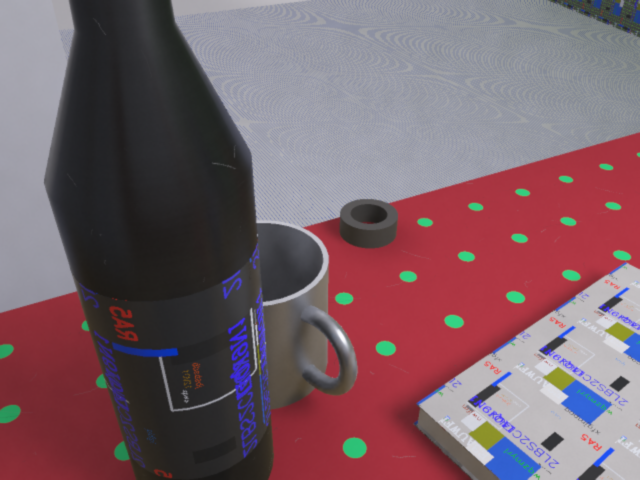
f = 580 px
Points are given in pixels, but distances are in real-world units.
The Euclidean distance from the point at (432, 274) to the point at (191, 422) measures twenty-six centimetres.
The Euclidean distance from the point at (226, 320) to the point at (204, 451) measures seven centimetres.
The Euclidean distance from the point at (540, 411) to the point at (101, 389) measures twenty-seven centimetres.
Looking through the camera, the point at (226, 320) is about twenty-three centimetres away.
Relative to the camera, the point at (191, 422) sits at a depth of twenty-five centimetres.
From where the picture was taken, the point at (101, 389) is about thirty-seven centimetres away.
In this image, the depth of the point at (432, 274) is roughly forty-six centimetres.
